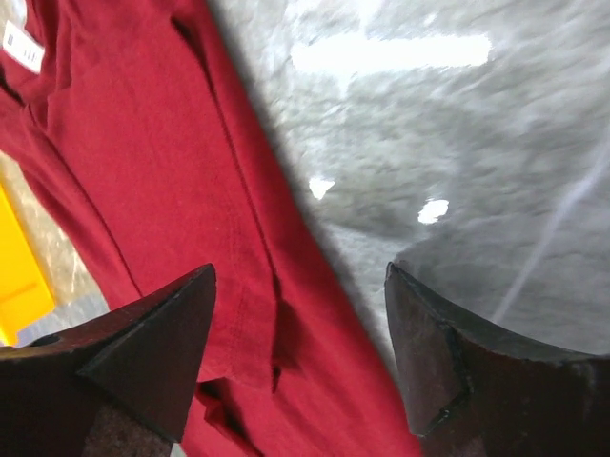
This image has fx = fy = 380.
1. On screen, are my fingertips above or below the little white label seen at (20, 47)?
The fingertips appear below the little white label seen at (20, 47) in the picture.
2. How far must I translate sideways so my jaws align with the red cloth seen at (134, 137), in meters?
0.091m left or so.
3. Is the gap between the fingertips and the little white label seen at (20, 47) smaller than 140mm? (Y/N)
N
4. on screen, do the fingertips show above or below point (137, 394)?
In the image, the fingertips are above point (137, 394).
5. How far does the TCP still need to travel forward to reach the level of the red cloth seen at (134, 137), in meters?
The red cloth seen at (134, 137) is 0.083m ahead.
